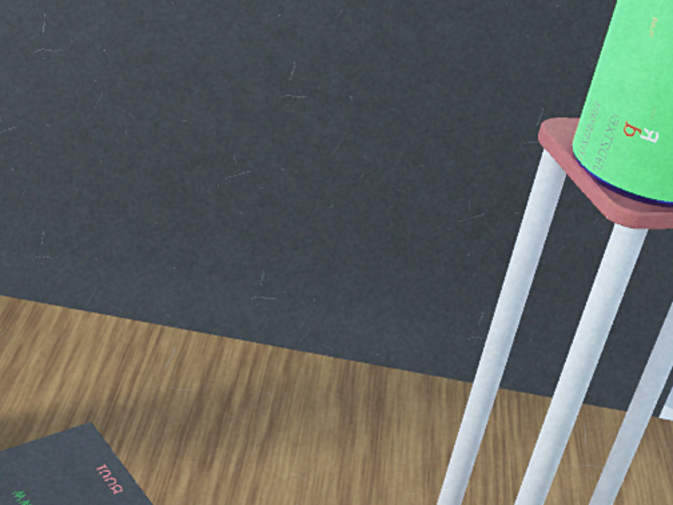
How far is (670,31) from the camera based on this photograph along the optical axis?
1.363ft

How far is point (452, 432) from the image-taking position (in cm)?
79.0

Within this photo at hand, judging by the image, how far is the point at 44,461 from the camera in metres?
0.33

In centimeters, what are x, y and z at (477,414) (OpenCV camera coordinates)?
(7.6, 8.7, 59.1)

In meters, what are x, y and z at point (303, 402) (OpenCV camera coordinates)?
(-0.024, 0.108, 0.791)

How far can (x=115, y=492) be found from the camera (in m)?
0.32

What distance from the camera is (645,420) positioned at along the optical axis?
24.99 inches

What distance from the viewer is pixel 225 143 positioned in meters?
0.86

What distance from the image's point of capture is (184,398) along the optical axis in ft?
2.54

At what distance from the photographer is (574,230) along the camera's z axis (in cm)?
87.3

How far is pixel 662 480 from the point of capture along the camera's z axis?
78.3 cm

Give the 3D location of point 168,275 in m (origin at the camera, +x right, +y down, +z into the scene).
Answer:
(-0.142, 0.020, 0.932)
